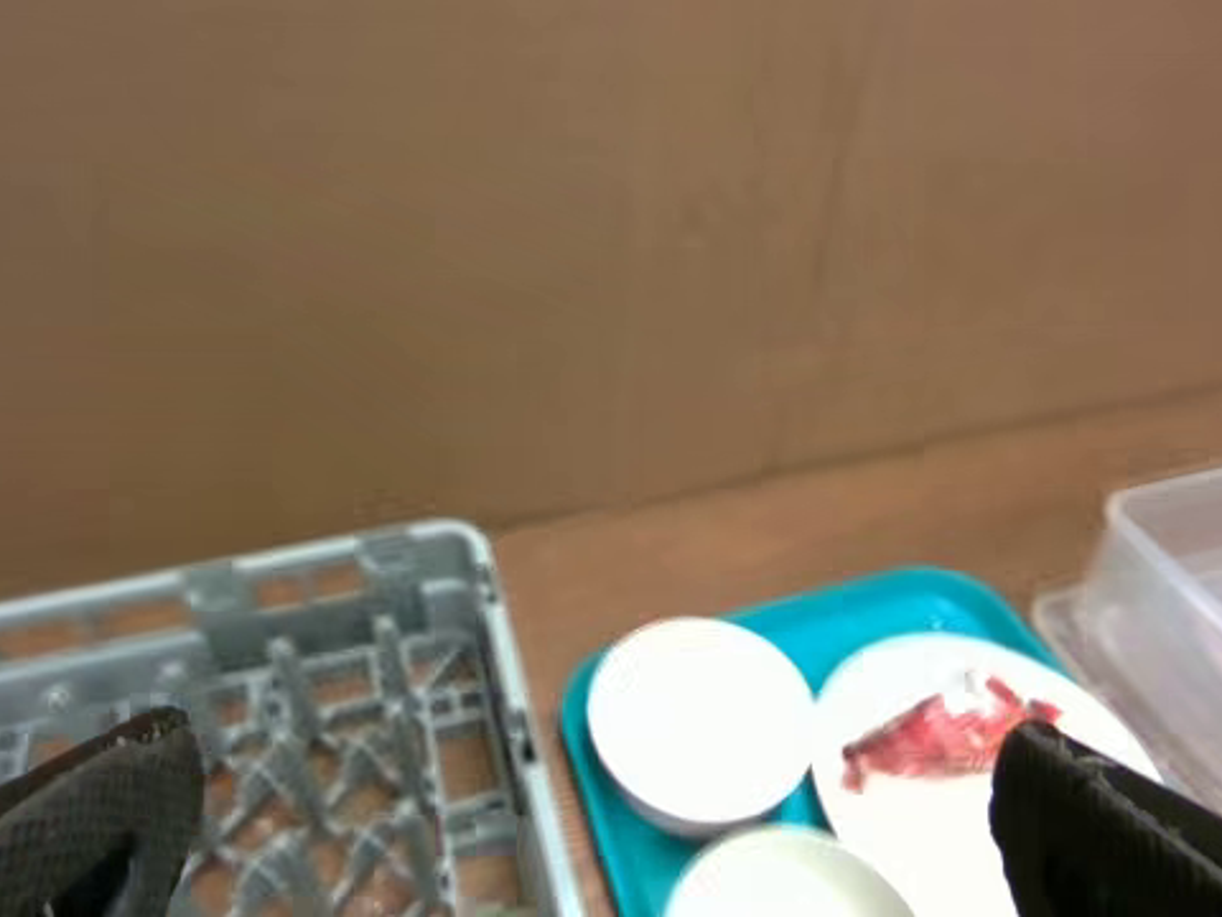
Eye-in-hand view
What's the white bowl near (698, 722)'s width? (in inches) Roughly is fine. About 5 inches across.
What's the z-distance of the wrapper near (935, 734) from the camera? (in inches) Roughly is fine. That's 18 inches.
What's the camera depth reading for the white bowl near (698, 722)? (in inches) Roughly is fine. I'd say 17 inches.
